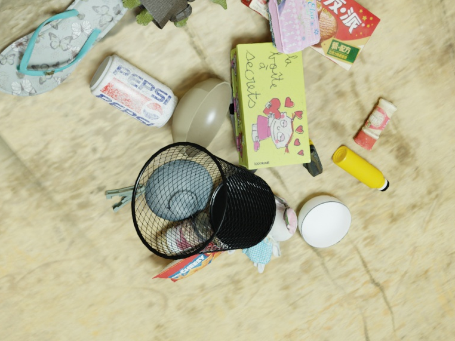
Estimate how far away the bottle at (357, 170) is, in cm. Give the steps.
Opposite edges: (335, 151), (387, 187)
True span across the line of sight ≈ 13.6 cm
Span in the image = √((387 - 335)² + (187 - 151)²) = 63 px
Focal length ≈ 550 px
Depth = focal length · true span / span in the image = 550 · 13.6 / 63 = 118.7 cm
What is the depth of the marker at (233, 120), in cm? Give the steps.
Opposite edges: (232, 88), (235, 146)
True span across the line of sight ≈ 11.1 cm
Span in the image = √((235 - 232)² + (146 - 88)²) = 58 px
Depth = focal length · true span / span in the image = 550 · 11.1 / 58 = 105.3 cm
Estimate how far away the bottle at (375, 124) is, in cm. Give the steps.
Opposite edges: (389, 101), (360, 146)
True span across the line of sight ≈ 11.0 cm
Span in the image = √((389 - 360)² + (146 - 101)²) = 54 px
Depth = focal length · true span / span in the image = 550 · 11.0 / 54 = 112.0 cm
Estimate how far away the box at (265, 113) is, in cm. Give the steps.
Opposite edges: (263, 43), (275, 167)
True span across the line of sight ≈ 22.5 cm
Span in the image = √((275 - 263)² + (167 - 43)²) = 125 px
Depth = focal length · true span / span in the image = 550 · 22.5 / 125 = 99.0 cm
